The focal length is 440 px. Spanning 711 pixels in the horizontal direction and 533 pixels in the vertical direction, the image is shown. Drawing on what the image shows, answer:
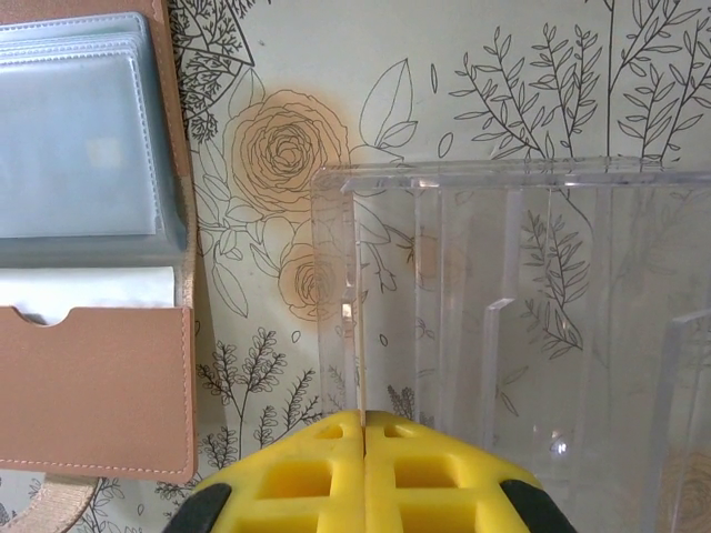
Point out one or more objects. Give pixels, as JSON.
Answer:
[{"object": "clear acrylic rack", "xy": [522, 301]}]

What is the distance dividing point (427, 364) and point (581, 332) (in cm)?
4.9

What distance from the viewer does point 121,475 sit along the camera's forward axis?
0.15 m

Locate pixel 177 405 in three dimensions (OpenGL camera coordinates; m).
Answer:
(-0.061, -0.047, -0.144)

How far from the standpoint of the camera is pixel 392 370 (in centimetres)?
14.6

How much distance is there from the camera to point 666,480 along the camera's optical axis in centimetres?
14.3

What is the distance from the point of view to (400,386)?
0.15m

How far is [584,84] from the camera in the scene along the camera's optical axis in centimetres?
11.9

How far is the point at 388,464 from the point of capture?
68 mm

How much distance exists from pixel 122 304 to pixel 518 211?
0.13 meters

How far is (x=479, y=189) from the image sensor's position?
0.423ft

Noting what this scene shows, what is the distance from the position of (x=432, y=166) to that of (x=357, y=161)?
2.3 cm

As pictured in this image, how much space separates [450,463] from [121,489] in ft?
0.54

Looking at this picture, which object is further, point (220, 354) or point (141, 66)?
point (220, 354)

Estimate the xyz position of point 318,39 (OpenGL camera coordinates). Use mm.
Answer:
(-12, 66, -126)

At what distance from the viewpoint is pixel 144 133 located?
12.6cm

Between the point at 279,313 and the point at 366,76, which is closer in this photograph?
the point at 366,76
